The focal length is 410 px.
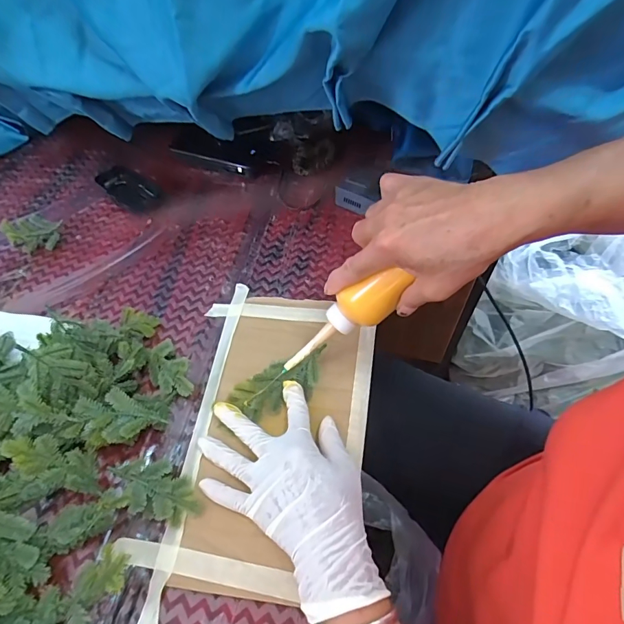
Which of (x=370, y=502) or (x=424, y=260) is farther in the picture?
(x=370, y=502)

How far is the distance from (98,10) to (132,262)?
276 millimetres

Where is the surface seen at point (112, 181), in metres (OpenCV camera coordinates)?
(-0.299, -0.196, 0.617)

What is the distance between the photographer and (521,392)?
850 mm

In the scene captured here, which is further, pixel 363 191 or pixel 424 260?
pixel 363 191

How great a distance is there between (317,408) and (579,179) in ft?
0.958

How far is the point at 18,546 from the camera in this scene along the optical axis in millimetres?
323

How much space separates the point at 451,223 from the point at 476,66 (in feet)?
0.794

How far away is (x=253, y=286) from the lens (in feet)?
1.688

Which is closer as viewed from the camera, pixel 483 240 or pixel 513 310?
pixel 483 240

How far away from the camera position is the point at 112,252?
0.558 metres

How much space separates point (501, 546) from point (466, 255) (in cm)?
24.5

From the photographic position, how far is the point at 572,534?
0.780 ft

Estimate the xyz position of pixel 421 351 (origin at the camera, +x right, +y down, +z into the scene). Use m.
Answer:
(0.232, 0.084, 0.871)

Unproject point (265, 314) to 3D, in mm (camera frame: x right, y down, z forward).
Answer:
(-54, 3, 480)

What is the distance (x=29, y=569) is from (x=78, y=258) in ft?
1.221

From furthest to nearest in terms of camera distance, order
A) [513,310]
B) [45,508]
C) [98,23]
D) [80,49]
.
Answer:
[513,310]
[80,49]
[98,23]
[45,508]

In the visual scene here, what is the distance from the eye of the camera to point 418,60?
1.431ft

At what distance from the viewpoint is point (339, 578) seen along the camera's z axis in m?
0.276

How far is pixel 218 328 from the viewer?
48.1 centimetres

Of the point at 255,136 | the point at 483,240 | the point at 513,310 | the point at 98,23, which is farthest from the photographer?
the point at 513,310

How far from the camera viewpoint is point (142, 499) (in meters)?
0.357

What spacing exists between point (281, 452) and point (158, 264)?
31.8cm
